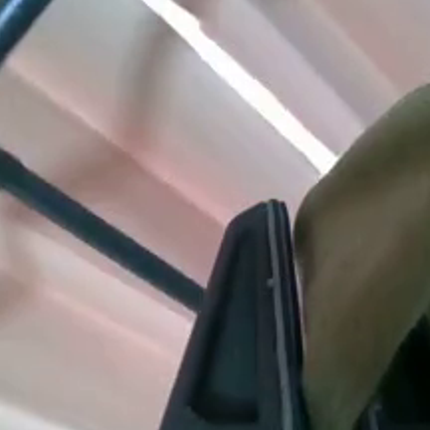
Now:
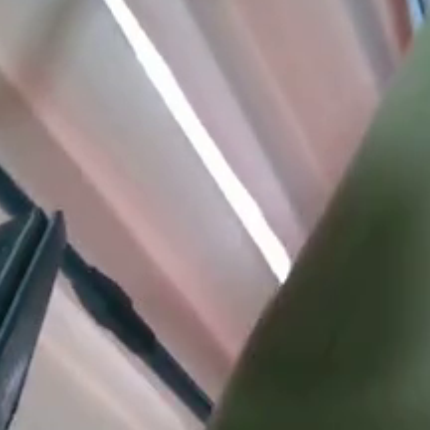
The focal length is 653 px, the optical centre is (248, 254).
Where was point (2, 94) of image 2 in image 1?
[114, 161]
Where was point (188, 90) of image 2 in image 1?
[287, 100]
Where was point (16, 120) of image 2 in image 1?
[132, 180]
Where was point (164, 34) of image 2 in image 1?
[251, 53]
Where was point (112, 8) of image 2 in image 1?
[196, 46]
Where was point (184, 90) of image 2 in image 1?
[283, 101]
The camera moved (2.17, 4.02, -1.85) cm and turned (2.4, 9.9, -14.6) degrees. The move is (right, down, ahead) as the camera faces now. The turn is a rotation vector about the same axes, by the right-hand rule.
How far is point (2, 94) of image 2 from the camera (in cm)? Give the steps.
Match in image 1: (114, 161)
Lens distortion: small
With the camera's turn undone = (114, 161) rotated by (-2.4, -9.9, 14.6) degrees = (20, 138)
Shift in y = 138 - 94 = 44 px
Pixels from centre = 138 - 254 = -116 px
Depth = (focal length * move down - pixels from centre * move ahead) / shift = (653 * 4.02 - (-116) * (-1.85)) / 44 = (2625.06 - 214.6) / 44 = 2410.46 / 44 = 54.8 cm
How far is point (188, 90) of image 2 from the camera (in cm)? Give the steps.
Match in image 1: (287, 100)
Lens distortion: small
With the camera's turn undone = (287, 100) rotated by (-2.4, -9.9, 14.6) degrees = (209, 129)
Shift in y = 129 - 90 = 39 px
Pixels from centre = 129 - 254 = -125 px
Depth = (focal length * move down - pixels from centre * move ahead) / shift = (653 * 4.02 - (-125) * (-1.85)) / 39 = (2625.06 - 231.25) / 39 = 2393.81 / 39 = 61.4 cm
